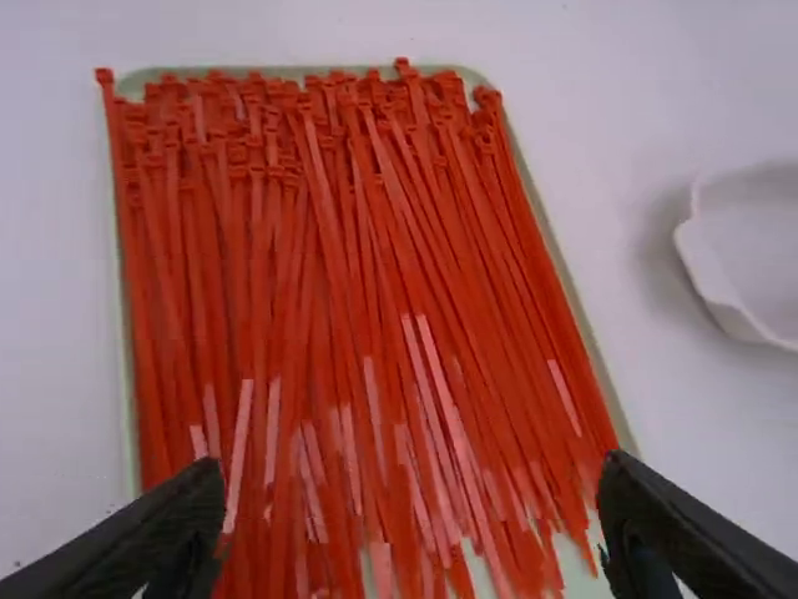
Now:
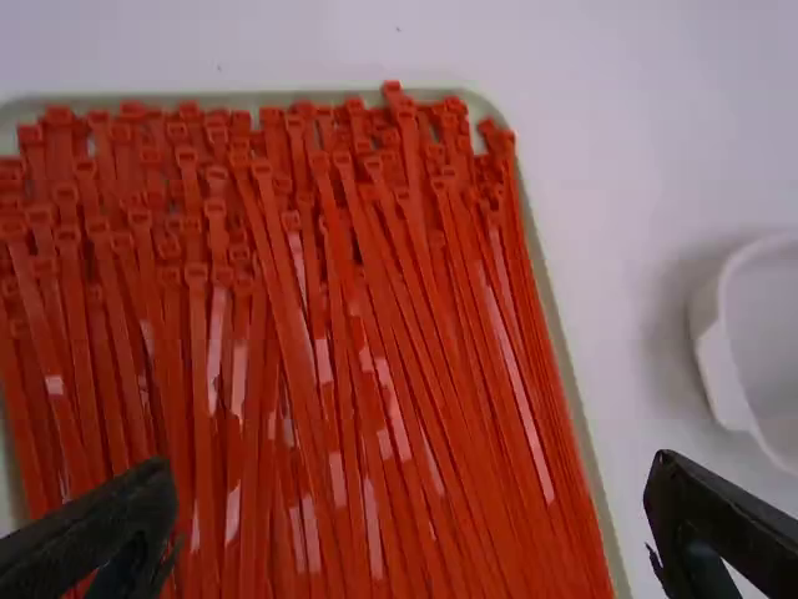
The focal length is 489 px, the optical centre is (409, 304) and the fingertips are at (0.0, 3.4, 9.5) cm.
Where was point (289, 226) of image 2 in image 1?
[325, 145]
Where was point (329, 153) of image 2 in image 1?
[355, 102]
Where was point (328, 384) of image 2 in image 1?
[354, 254]
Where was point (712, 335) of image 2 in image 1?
[688, 227]
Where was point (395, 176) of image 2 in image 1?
[405, 118]
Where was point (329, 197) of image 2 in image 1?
[355, 128]
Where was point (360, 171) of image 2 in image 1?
[378, 112]
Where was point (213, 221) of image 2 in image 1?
[270, 139]
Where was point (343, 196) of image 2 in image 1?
[366, 128]
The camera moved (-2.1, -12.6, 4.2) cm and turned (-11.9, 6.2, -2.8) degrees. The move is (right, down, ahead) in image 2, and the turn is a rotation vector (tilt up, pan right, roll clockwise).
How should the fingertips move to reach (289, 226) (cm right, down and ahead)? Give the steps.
In image 1: (325, 145)
Lens distortion: small
With the camera's turn undone = (325, 145) rotated by (11.9, -6.2, 2.8) degrees = (269, 11)
Disparity in y = 11 - 226 = -215 px
Pixels from centre = 11 - 304 = -293 px
Depth = (focal length * move down - pixels from centre * move ahead) / disparity = (489 * (-12.6) - (-293) * 4.2) / (-215) = (-6161.4 - (-1230.6)) / (-215) = -4930.8 / (-215) = 22.9 cm
Right of the camera = (x - centre x) * depth / focal length = (289 - 409) * 22.9 / 489 = -5.6 cm
Down from the camera = (y - centre y) * depth / focal length = (226 - 304) * 22.9 / 489 = -3.7 cm
Offset = (right, down, depth) - fingertips = (-5.6, -3.7, 22.9) - (0.0, 3.4, 9.5) = (-5.6, -7.1, 13.4) cm
Between the fingers? no
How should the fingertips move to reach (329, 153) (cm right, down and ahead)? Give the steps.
In image 1: (355, 102)
Lens distortion: small
With the camera's turn undone = (355, 102) rotated by (11.9, -6.2, 2.8) degrees = (305, -40)
Disparity in y = -40 - 153 = -193 px
Pixels from centre = -40 - 304 = -344 px
Depth = (focal length * move down - pixels from centre * move ahead) / disparity = (489 * (-12.6) - (-344) * 4.2) / (-193) = (-6161.4 - (-1444.8)) / (-193) = -4716.6 / (-193) = 24.4 cm
Right of the camera = (x - centre x) * depth / focal length = (329 - 409) * 24.4 / 489 = -4.0 cm
Down from the camera = (y - centre y) * depth / focal length = (153 - 304) * 24.4 / 489 = -7.5 cm
Offset = (right, down, depth) - fingertips = (-4.0, -7.5, 24.4) - (0.0, 3.4, 9.5) = (-4.0, -10.9, 14.9) cm
Between the fingers? no
